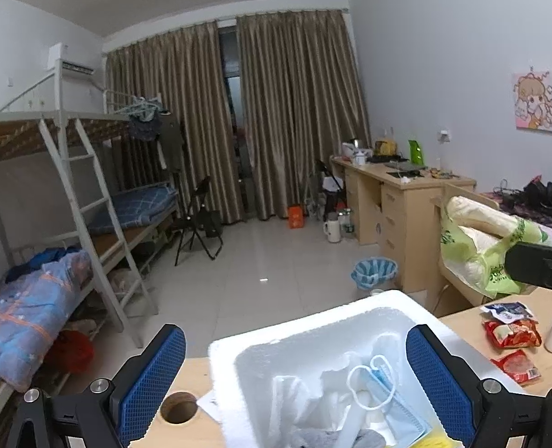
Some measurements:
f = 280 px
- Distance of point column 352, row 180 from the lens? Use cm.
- ~240.6 cm
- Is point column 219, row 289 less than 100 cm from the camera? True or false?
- False
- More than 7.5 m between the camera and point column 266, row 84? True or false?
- False
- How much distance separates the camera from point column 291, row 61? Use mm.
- ~2990 mm
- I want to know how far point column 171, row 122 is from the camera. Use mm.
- ~2934 mm
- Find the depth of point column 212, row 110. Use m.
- ~3.133 m
